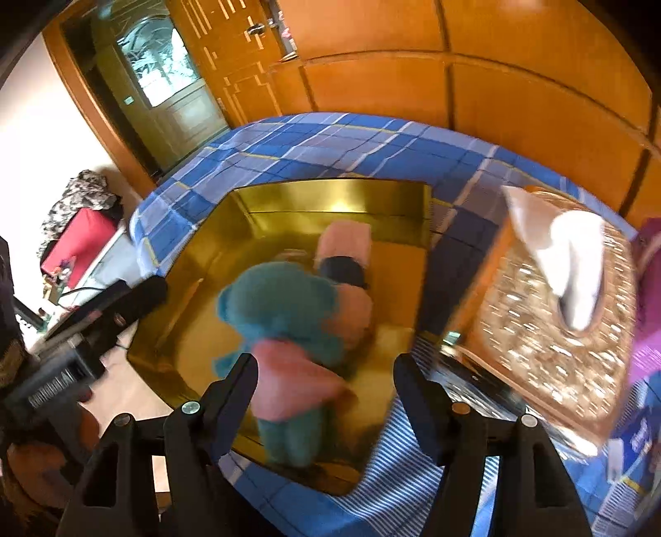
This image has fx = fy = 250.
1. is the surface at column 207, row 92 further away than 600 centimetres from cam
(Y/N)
N
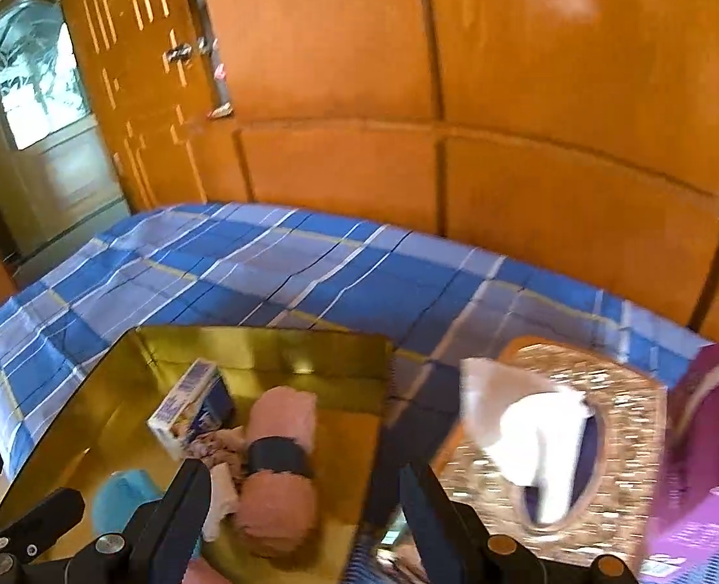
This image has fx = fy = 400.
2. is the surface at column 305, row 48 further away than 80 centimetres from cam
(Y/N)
N
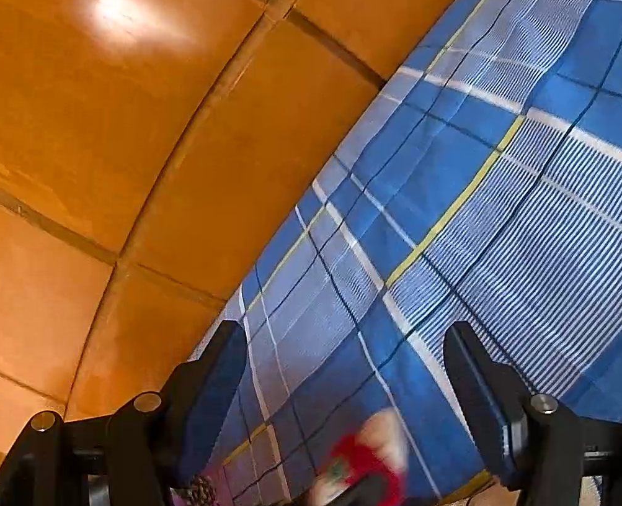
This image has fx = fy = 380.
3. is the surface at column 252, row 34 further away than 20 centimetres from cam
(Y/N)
Y
